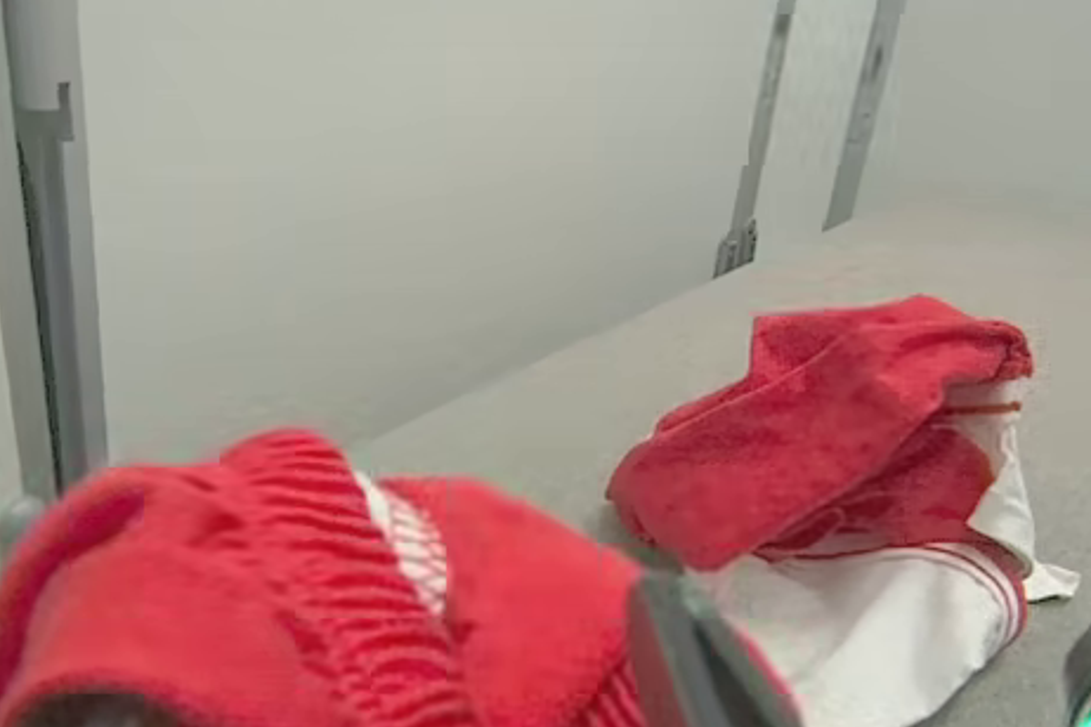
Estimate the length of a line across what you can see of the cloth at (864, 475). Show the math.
True size ≈ 15.0 cm
Endpoints: (752, 343), (1008, 643)
Size in pixels = √((1008 - 752)² + (643 - 343)²) = 394 px
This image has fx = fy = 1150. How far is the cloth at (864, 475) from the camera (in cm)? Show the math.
Depth = focal length · true size / size in pixels = 1150 · 15.0 / 394 = 43.8 cm
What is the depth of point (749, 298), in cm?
88.0
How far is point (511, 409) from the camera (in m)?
0.688
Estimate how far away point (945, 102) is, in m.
1.329
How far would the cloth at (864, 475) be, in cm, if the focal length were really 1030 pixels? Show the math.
Depth = focal length · true size / size in pixels = 1030 · 15.0 / 394 = 39.2 cm
